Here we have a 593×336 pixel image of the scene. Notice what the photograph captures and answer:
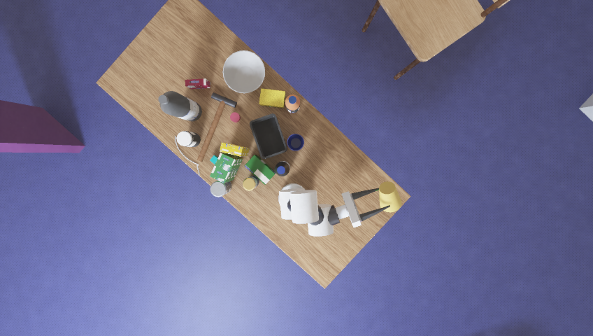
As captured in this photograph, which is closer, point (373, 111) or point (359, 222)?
point (359, 222)

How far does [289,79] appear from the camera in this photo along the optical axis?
214.0 centimetres

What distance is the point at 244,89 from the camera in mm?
1392

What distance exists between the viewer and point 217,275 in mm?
2198

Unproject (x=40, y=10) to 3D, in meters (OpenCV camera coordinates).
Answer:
(-1.702, -1.043, 2.121)

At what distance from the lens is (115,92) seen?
4.629ft

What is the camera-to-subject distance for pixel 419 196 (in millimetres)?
2173

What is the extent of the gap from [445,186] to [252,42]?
162.7cm

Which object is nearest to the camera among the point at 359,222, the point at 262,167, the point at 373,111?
the point at 359,222

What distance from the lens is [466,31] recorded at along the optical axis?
1673 millimetres

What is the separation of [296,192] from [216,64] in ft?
2.262

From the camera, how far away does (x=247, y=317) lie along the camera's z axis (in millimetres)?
2211

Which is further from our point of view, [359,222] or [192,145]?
[192,145]

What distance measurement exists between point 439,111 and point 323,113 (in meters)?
0.781

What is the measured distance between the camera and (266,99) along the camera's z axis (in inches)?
54.11

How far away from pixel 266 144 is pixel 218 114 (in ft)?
0.798

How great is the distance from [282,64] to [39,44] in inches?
64.14

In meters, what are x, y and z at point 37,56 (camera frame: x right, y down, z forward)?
(-1.731, -0.745, 2.134)

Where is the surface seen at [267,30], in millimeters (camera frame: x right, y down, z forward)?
(-193, -915, 2126)

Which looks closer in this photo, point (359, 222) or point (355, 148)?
point (359, 222)

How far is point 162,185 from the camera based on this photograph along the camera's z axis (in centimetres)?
217.1

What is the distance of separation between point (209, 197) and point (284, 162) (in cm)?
107.1

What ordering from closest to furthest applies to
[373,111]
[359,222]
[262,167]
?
[359,222]
[262,167]
[373,111]
